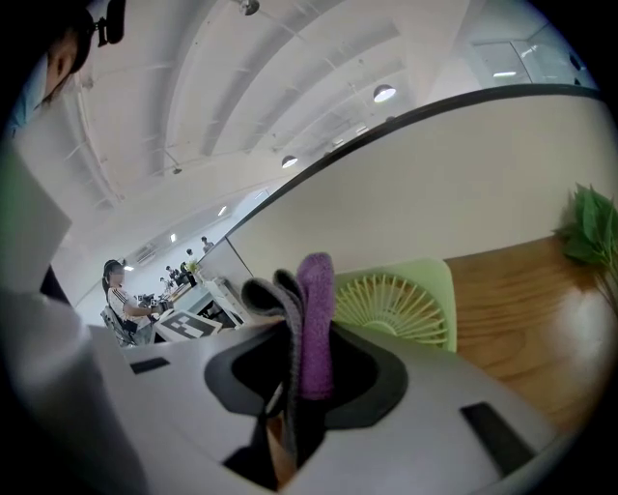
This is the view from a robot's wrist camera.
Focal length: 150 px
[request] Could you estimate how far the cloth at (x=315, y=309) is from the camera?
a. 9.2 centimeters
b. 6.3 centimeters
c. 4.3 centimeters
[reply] a. 9.2 centimeters
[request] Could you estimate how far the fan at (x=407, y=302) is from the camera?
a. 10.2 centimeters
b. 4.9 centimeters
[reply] a. 10.2 centimeters
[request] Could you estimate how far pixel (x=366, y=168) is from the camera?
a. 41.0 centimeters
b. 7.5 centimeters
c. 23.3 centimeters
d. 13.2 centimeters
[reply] c. 23.3 centimeters
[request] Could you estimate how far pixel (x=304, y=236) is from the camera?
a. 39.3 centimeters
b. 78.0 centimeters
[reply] a. 39.3 centimeters
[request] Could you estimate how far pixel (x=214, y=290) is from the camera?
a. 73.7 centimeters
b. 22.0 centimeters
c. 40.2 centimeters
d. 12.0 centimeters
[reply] a. 73.7 centimeters
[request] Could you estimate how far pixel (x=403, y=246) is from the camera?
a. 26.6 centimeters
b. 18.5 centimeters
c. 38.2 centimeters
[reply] a. 26.6 centimeters
